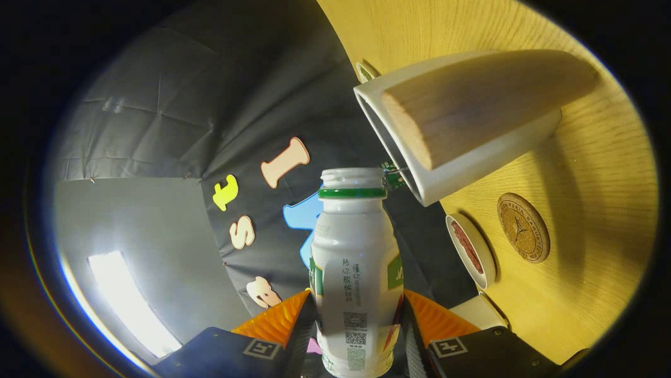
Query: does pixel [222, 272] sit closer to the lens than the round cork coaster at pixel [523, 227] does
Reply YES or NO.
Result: NO
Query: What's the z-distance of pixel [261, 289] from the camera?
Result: About 95.3 cm.
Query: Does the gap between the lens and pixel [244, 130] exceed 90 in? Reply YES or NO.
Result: NO
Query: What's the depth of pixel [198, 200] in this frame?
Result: Maybe 125.0 cm.
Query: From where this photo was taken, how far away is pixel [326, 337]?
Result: Depth: 9.4 cm.
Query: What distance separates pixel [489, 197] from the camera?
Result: About 21.1 cm.
